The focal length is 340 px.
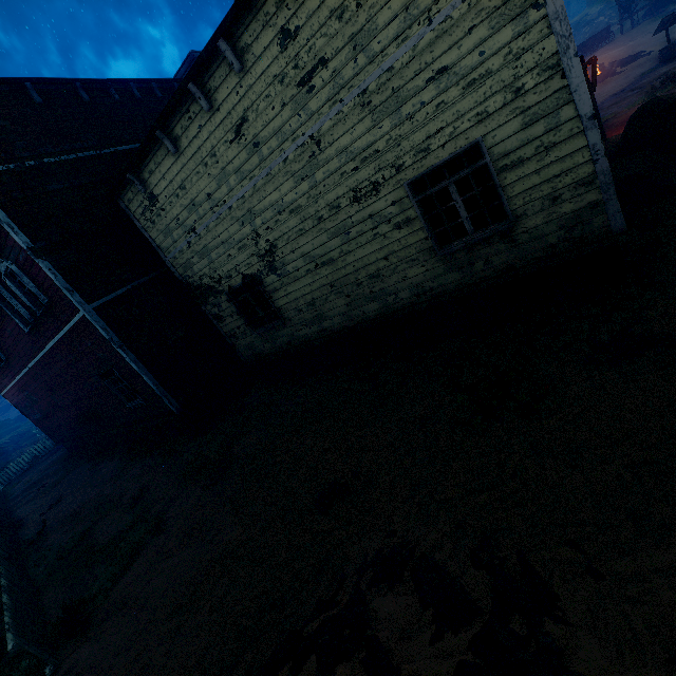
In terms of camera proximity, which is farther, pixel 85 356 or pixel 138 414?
pixel 138 414

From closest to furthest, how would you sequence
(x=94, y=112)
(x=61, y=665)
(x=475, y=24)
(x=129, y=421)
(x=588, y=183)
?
(x=475, y=24), (x=588, y=183), (x=61, y=665), (x=94, y=112), (x=129, y=421)

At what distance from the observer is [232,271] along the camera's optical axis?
9258mm

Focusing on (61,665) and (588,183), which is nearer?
(588,183)

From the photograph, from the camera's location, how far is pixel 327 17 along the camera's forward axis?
5.29m

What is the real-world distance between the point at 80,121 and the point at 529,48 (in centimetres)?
1269

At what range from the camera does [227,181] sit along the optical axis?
772 cm

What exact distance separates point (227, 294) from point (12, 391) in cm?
1662

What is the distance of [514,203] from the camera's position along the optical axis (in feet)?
18.6

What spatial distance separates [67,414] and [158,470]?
9.20 metres

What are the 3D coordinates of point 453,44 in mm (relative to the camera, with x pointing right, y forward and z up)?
(1668, 4875, 4228)

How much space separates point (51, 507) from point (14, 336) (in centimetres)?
692

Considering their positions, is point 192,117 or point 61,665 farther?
point 192,117

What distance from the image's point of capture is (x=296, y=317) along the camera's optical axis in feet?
30.3

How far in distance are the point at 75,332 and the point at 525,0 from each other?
12971 millimetres

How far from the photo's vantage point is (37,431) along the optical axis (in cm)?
4131

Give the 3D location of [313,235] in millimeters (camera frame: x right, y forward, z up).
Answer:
(-556, 7574, 2308)

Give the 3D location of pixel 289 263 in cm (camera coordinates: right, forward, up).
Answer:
(-118, 829, 183)

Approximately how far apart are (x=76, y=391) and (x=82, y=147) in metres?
9.02

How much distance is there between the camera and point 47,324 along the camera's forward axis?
11.1 metres

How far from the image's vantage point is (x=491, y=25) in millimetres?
4617

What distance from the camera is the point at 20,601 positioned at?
6.87m

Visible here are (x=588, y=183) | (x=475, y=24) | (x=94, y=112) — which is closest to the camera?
(x=475, y=24)
